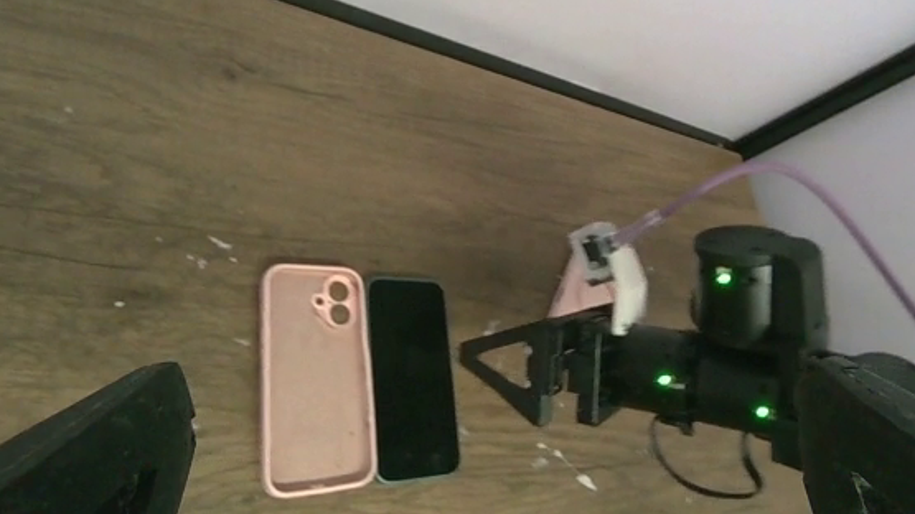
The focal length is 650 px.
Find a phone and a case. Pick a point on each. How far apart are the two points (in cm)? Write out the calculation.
Phone: pixel (411, 376), depth ≈ 48.8 cm
Case: pixel (317, 378), depth ≈ 44.9 cm
Offset across the image ≈ 6.2 cm
Depth offset = 48.8 - 44.9 = 3.9 cm
Total distance = √(offset across the image² + depth offset²) = √(6.2² + 3.9²) = 7.3 cm
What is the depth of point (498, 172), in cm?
64.8
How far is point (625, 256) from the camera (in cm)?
44.8
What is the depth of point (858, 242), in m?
0.85
